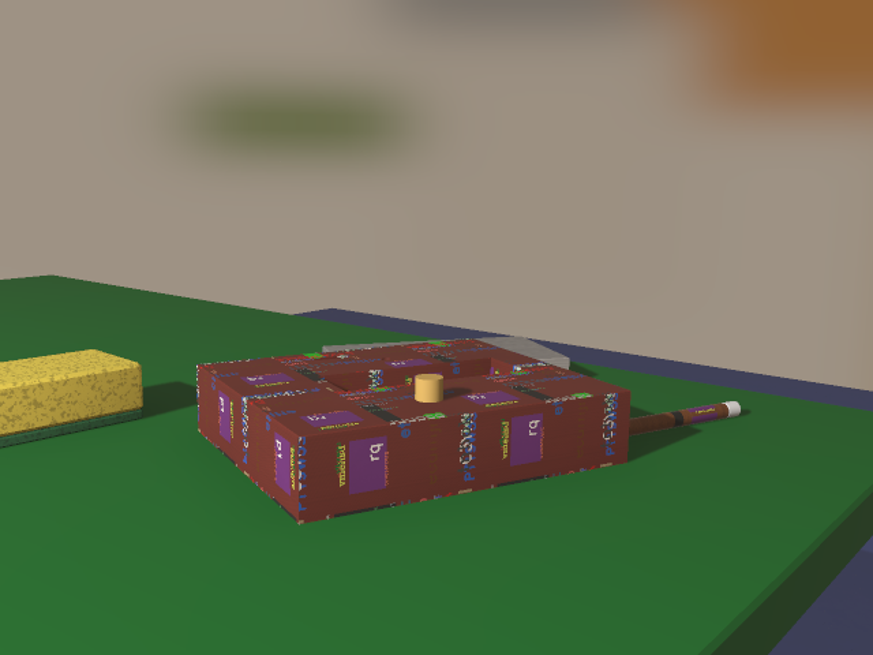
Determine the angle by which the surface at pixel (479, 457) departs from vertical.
About 0 deg
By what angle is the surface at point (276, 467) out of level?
About 90 deg
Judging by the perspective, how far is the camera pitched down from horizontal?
About 10 deg
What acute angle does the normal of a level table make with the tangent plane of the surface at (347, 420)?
About 90 deg
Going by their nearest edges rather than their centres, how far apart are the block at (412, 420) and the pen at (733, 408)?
About 0.01 meters
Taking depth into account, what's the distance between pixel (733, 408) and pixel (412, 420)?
About 0.25 meters
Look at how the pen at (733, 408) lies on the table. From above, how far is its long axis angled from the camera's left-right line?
About 31 deg
